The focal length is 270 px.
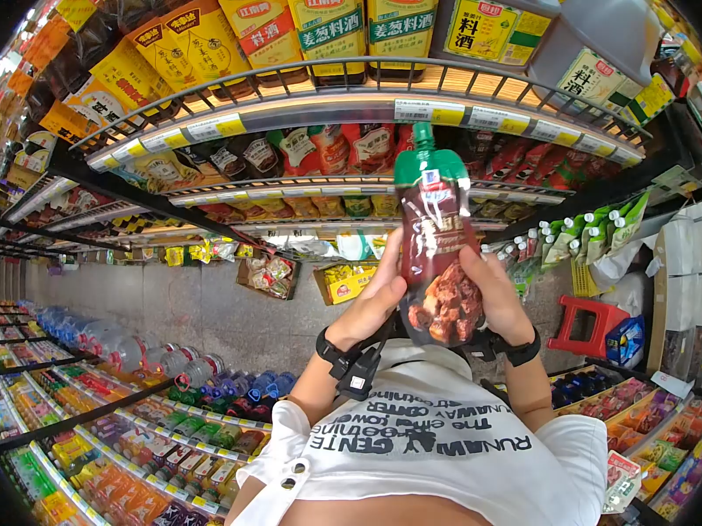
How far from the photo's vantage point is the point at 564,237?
0.46 metres

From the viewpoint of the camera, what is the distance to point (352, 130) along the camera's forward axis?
0.37m

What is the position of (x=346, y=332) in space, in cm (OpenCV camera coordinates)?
(-0.5, 7.4, 27.9)

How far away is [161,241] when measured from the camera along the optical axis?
3.734ft

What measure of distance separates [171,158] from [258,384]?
1.16m

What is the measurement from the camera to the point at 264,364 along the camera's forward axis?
4.637 feet

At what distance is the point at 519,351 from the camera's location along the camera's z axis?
252mm

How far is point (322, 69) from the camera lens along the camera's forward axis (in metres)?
0.22

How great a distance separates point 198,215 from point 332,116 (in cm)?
61.9

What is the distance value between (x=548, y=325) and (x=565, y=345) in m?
0.17

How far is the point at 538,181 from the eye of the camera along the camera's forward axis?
440mm

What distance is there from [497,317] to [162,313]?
1.85 meters

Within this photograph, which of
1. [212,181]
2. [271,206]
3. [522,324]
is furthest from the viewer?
[271,206]

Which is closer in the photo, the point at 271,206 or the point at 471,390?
the point at 471,390

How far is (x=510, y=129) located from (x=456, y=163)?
0.12m

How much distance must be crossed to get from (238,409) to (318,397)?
0.99m

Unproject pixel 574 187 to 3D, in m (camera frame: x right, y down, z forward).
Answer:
(0.498, -0.166, 0.428)

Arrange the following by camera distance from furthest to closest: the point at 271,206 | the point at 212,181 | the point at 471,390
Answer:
the point at 271,206, the point at 212,181, the point at 471,390

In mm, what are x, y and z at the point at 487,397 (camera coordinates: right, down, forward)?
(173, 172, 277)

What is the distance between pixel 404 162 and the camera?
0.735ft

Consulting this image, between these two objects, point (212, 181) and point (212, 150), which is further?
point (212, 181)

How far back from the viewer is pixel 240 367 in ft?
4.64

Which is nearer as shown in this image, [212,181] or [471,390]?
[471,390]
